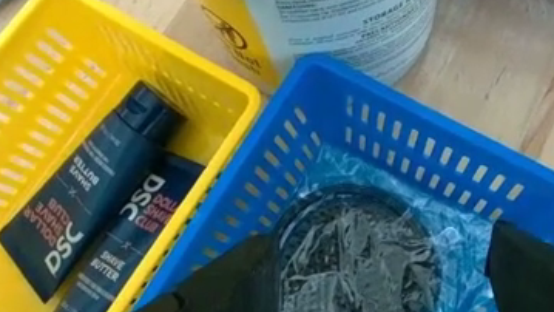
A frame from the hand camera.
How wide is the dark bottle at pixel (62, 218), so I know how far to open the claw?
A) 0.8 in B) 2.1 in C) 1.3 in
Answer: C
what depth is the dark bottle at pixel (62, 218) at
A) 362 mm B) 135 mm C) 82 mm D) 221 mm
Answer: D
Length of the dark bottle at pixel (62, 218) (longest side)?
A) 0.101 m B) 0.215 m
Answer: A
